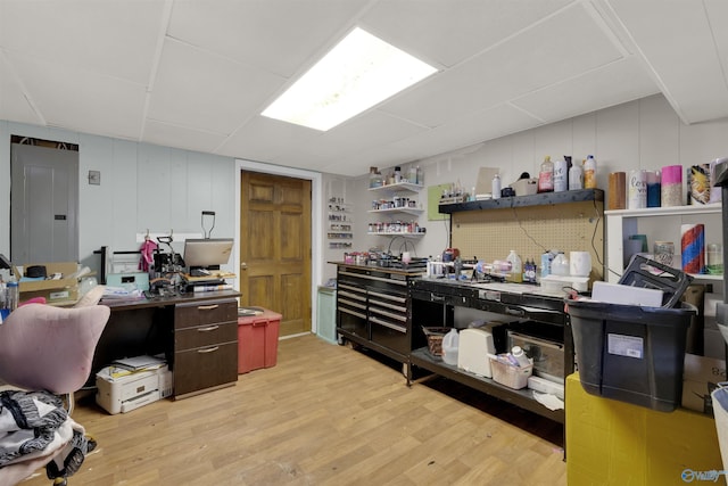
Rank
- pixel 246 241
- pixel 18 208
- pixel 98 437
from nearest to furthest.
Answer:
pixel 98 437 → pixel 18 208 → pixel 246 241

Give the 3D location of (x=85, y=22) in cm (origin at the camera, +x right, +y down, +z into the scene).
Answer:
(-123, -98, 140)

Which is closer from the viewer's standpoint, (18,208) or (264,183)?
(18,208)

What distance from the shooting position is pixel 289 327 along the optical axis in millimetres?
4348

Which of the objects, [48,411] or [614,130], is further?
[614,130]

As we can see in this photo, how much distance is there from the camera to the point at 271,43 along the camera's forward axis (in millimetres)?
1551

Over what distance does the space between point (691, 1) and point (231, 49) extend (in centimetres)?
189

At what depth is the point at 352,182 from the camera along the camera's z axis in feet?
15.6

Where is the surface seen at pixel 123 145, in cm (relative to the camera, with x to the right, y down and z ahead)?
(-231, -94, 304)

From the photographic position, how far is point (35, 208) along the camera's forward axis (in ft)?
8.76

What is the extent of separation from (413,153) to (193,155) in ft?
7.79

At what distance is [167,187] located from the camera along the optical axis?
10.7 feet

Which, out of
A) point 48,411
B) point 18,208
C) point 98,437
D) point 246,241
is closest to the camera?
point 48,411

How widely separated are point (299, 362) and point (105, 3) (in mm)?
3096

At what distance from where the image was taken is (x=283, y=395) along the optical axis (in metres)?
2.64

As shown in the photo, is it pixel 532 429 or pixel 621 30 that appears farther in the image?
pixel 532 429

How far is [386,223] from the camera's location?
12.9 ft

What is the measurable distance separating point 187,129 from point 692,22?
317 centimetres

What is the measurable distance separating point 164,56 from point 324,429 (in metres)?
2.44

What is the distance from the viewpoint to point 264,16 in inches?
53.7

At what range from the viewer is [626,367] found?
114 cm

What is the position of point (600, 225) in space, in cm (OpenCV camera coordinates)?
(171, -12, 229)

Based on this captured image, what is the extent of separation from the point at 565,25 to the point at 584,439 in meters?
1.77
